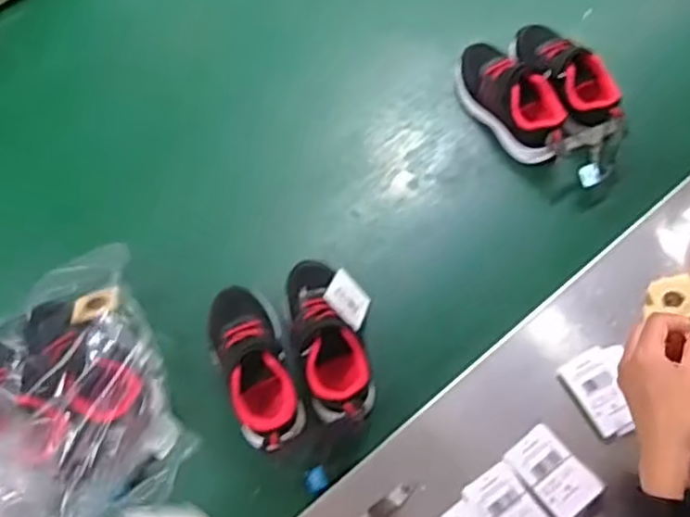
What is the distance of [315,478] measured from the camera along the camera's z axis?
66.9cm

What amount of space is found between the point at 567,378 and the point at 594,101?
32.6 centimetres

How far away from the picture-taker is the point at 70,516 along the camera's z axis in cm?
55.8

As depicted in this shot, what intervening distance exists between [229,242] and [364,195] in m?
0.169

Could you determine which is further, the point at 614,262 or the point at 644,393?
the point at 614,262

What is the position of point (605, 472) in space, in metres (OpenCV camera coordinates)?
(0.248, 0.204, 0.656)

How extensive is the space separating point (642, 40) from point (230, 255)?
0.655 meters

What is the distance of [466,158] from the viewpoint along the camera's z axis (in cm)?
83.3

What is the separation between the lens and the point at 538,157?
80.4 cm

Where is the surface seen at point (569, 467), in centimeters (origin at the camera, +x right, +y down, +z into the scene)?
(21.0, 19.5, 64.1)

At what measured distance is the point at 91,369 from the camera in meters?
0.660

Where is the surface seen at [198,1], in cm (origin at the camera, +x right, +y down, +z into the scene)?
(-21.6, -38.1, 101.9)

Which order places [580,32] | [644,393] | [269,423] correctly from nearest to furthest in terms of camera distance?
[644,393]
[269,423]
[580,32]

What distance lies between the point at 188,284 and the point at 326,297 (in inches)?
7.33

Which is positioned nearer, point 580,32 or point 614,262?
point 614,262

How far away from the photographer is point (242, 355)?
0.672 meters

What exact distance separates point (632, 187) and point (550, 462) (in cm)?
33.9

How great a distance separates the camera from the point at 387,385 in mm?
707

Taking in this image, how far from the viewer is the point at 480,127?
0.848 meters

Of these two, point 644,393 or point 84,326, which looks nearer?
point 644,393

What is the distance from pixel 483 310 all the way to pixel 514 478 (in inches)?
6.95

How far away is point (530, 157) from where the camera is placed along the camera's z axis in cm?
81.4

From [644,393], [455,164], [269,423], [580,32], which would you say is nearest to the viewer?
[644,393]
